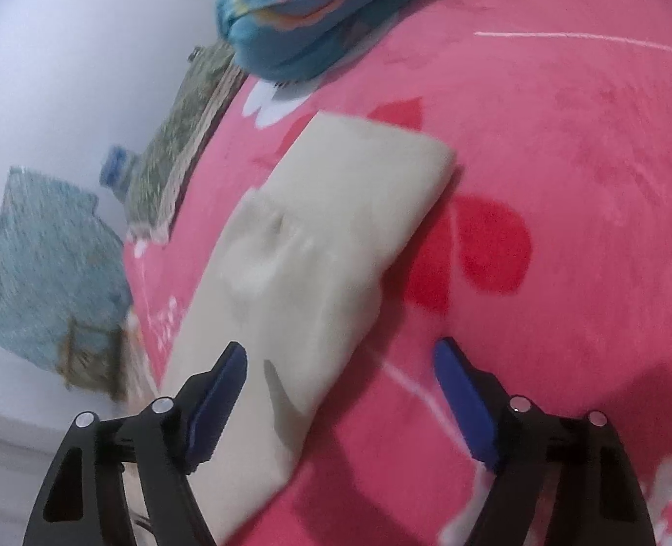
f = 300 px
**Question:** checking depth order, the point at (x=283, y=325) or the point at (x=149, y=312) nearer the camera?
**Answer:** the point at (x=283, y=325)

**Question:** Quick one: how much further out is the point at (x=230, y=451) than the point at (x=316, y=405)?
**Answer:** around 0.023 m

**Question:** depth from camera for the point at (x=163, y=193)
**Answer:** around 0.373 m

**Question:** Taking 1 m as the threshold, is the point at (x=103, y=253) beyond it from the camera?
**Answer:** yes

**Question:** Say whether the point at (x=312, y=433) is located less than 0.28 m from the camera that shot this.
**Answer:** yes

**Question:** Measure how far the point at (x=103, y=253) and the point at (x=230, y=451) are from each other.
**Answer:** around 1.990 m

